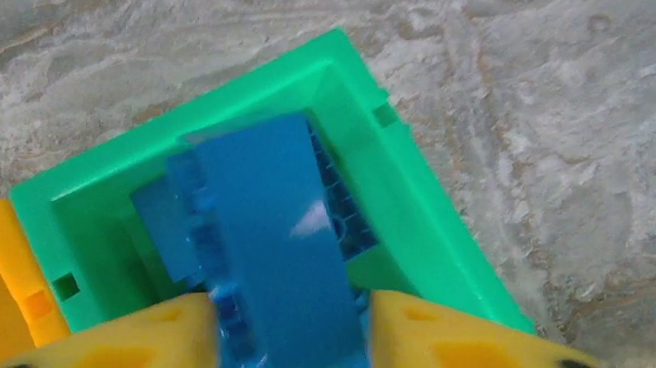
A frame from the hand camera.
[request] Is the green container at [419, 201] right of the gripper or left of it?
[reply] right
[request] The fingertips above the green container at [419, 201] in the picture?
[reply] no
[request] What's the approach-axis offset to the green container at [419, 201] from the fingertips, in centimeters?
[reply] 6.0
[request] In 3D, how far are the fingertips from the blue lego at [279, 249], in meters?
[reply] 0.017
